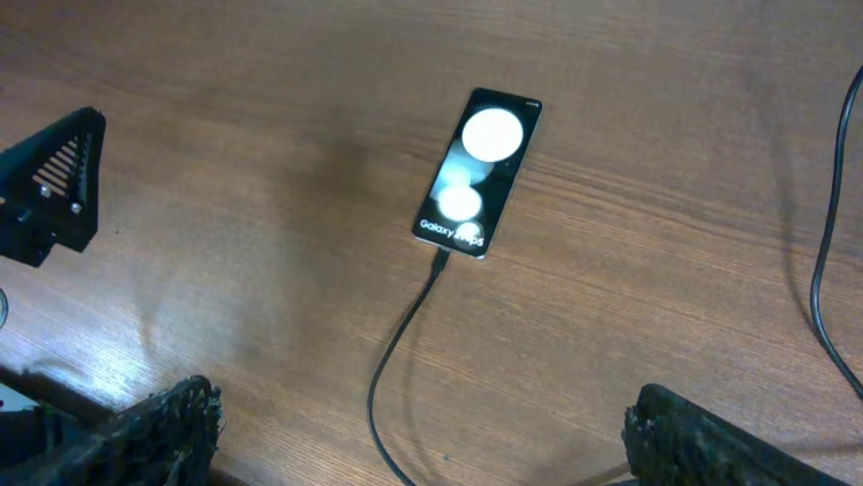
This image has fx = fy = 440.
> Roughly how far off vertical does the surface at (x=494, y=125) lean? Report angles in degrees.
90 deg.
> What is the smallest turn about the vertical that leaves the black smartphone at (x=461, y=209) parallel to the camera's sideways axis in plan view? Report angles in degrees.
67 deg.
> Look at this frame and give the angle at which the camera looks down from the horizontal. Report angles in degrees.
68 deg.
